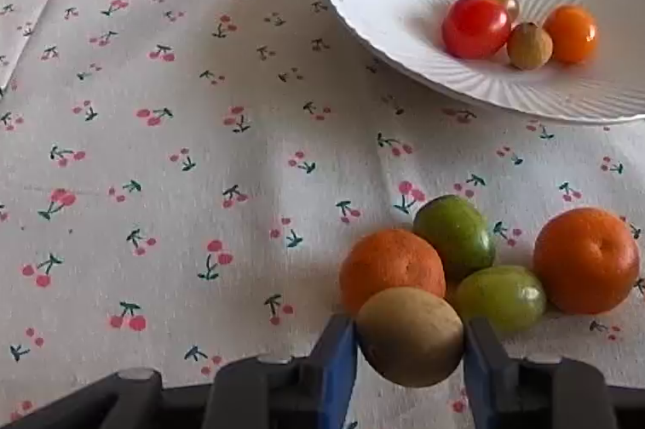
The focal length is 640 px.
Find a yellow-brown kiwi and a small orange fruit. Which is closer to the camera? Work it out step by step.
Yellow-brown kiwi: at (410, 336), depth ≈ 13.7 cm
Small orange fruit: at (571, 34), depth ≈ 34.6 cm
Compare the depths: 13.7 < 34.6
Answer: yellow-brown kiwi
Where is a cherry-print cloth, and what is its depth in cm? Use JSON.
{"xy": [36, 138], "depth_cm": 26.4}
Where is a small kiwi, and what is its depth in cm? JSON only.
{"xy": [529, 46], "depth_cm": 33.9}
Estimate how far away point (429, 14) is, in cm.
36.7
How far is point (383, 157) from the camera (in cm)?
28.7
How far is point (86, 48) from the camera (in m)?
0.317
